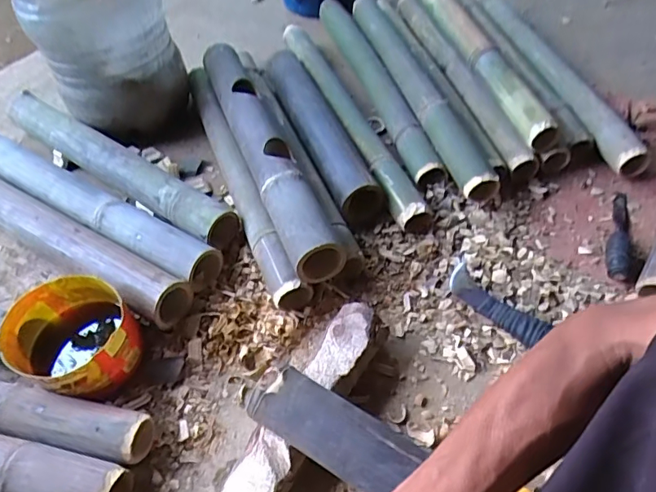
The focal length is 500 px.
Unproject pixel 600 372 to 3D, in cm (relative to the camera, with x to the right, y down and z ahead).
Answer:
(17.0, 7.9, 29.9)

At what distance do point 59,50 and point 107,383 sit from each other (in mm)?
598

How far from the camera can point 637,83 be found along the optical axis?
0.907m

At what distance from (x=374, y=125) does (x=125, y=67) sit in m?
0.456

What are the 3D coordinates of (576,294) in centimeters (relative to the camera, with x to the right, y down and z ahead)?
(35.8, 7.0, 69.7)

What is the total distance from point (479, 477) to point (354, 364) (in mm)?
357

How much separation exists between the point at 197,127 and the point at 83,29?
0.323 meters

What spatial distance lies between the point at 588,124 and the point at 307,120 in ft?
1.603

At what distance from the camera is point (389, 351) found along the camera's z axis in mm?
691

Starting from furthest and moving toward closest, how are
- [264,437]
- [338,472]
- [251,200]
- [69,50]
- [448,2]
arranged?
[448,2] → [69,50] → [251,200] → [264,437] → [338,472]

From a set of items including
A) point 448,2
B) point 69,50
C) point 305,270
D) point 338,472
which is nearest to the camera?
point 338,472

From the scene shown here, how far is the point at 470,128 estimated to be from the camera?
0.863m

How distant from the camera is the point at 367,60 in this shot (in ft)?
3.800

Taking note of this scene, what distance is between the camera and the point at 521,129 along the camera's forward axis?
0.826 meters

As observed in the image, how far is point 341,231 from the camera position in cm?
74.9

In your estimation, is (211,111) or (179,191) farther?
(211,111)

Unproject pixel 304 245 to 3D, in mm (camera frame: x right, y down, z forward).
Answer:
(-31, 0, 678)

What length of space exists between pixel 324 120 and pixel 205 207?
27.3 cm

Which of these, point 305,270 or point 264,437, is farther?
point 305,270

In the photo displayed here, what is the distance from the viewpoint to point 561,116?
83.5 cm

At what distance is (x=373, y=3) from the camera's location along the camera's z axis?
4.265 ft

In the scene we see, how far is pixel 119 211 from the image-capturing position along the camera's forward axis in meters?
0.812

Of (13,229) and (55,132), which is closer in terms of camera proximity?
(13,229)
